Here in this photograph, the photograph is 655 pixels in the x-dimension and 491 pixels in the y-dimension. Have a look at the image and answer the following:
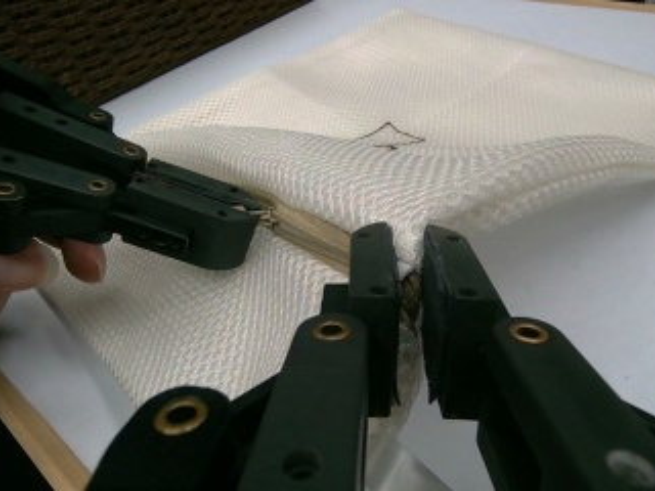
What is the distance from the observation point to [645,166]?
0.618 feet

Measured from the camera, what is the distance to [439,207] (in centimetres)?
12.3

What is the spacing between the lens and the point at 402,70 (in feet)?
1.118

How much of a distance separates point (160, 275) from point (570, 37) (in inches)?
14.26

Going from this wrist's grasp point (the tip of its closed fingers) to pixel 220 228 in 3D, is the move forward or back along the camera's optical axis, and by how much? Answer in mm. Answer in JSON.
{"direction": "forward", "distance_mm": 42}

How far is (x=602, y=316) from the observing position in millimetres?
175

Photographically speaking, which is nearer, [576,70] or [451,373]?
[451,373]

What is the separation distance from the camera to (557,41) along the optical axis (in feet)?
1.139

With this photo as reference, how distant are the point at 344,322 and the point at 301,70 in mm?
329

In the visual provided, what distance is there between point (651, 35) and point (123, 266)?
0.411 m

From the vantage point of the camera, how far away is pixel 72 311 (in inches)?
8.37

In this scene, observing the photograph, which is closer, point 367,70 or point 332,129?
point 332,129

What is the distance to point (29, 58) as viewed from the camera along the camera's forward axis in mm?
339

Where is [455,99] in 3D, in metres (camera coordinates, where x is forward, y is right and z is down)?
(0.301, 0.089, -0.101)

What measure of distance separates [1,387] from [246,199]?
13.8 centimetres

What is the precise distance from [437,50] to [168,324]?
299 mm

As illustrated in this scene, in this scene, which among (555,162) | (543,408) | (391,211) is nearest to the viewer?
(543,408)

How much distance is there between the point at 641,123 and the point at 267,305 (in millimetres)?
249

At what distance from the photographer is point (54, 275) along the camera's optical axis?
0.547 feet

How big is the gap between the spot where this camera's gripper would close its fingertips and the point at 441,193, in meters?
0.033

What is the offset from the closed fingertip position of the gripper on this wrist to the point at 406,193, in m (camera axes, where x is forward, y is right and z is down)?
(0.025, 0.006, -0.023)

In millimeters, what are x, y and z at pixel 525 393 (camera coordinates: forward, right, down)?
(57, 26, 20)

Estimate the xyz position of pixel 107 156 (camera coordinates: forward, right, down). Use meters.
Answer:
(0.161, -0.076, -0.031)

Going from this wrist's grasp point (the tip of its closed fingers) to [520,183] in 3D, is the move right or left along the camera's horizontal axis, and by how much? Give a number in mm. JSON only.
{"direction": "right", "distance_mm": 45}

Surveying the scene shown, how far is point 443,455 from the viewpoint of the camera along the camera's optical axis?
150 millimetres

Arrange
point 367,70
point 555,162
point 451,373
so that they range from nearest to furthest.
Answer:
point 451,373, point 555,162, point 367,70

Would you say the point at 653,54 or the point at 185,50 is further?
the point at 185,50
